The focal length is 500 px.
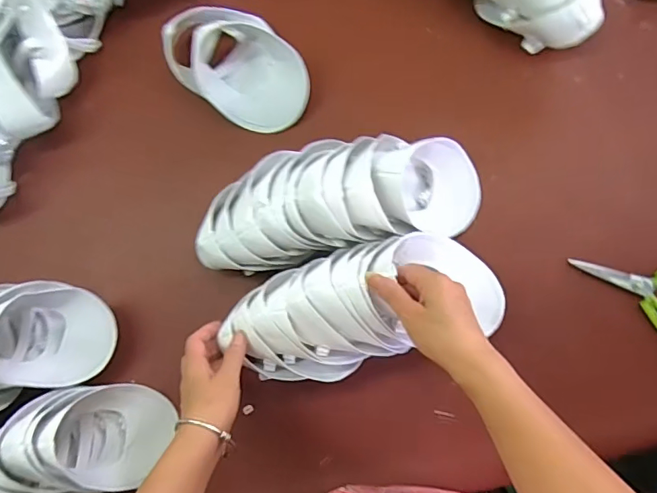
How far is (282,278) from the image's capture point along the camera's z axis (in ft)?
1.821

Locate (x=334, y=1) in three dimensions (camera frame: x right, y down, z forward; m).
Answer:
(0.008, -0.329, 0.685)

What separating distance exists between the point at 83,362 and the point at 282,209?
31.9cm

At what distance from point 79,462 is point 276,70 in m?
0.542

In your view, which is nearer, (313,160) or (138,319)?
(313,160)

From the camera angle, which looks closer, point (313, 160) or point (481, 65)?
point (313, 160)

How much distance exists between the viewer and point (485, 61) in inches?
25.19

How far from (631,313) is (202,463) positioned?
504 millimetres

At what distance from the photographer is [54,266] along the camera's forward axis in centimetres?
73.3

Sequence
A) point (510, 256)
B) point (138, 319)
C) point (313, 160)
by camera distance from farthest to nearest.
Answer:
1. point (138, 319)
2. point (510, 256)
3. point (313, 160)

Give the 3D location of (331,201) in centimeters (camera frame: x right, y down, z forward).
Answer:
(0.3, -4.7, 53.2)

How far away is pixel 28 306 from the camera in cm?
60.9

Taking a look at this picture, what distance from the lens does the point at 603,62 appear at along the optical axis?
2.062 ft

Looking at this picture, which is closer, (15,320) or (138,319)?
(15,320)

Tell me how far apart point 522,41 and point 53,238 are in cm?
70.1

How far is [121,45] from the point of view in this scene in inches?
27.65

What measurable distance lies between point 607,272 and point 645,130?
18.1 centimetres

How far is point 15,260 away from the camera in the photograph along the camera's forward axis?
698 mm

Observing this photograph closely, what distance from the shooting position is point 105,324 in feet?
1.986

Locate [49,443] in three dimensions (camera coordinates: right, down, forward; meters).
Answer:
(-0.312, 0.221, 0.542)

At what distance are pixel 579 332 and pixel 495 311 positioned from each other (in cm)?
11.2

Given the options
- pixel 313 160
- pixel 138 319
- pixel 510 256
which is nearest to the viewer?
pixel 313 160

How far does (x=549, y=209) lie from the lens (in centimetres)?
61.4
